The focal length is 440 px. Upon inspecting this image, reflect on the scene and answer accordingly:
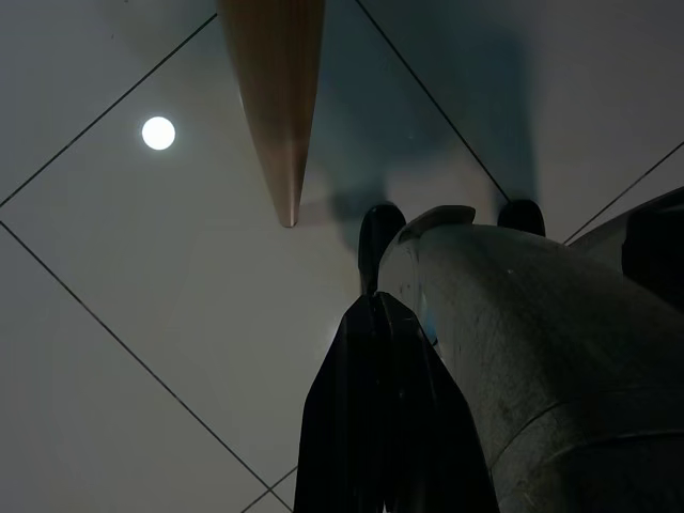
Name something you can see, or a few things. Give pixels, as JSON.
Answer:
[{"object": "table leg", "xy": [280, 96]}]

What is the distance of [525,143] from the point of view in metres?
0.61

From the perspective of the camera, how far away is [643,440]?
3.87 inches

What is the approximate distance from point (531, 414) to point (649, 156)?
2.186ft

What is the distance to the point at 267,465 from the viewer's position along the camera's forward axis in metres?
0.69

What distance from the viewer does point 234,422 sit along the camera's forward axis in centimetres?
67.5

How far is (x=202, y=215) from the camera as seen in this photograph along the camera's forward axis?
23.98 inches

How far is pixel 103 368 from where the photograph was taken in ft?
2.14

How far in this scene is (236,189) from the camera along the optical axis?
602mm

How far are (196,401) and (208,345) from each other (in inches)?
3.70

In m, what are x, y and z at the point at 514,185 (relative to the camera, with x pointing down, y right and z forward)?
(-0.101, 0.240, 0.623)

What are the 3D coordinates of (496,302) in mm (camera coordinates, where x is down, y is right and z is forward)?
(15, 48, 140)

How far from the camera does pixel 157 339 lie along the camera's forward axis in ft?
2.12

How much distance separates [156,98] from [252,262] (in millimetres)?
253

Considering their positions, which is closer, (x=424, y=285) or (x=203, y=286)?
(x=424, y=285)

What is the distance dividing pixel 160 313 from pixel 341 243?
28.5 centimetres

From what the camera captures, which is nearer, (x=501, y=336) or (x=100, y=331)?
(x=501, y=336)

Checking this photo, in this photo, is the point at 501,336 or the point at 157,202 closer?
the point at 501,336
